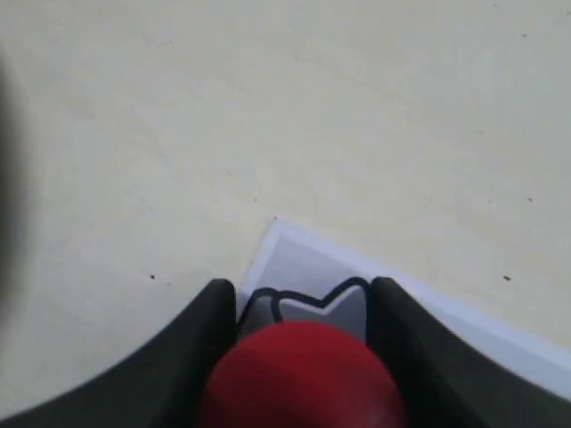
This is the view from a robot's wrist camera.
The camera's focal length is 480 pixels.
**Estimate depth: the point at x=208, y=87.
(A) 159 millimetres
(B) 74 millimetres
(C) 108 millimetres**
A

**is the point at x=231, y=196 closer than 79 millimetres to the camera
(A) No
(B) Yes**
A

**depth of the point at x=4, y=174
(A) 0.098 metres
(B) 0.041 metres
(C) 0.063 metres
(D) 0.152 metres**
D

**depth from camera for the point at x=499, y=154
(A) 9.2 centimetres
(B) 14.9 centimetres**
B

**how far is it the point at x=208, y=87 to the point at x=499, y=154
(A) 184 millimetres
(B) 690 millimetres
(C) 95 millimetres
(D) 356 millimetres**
C

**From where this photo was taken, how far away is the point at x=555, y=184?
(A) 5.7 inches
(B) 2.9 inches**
A

